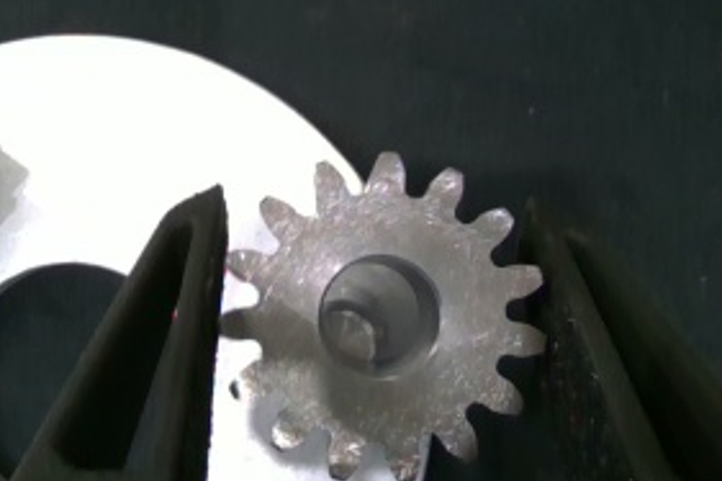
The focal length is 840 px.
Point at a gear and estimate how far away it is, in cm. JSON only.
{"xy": [384, 330], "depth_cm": 12.3}
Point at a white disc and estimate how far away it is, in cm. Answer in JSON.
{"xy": [122, 124], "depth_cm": 16.1}
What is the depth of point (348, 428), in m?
0.11
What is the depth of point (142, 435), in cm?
9.0
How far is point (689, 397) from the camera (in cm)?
8.7
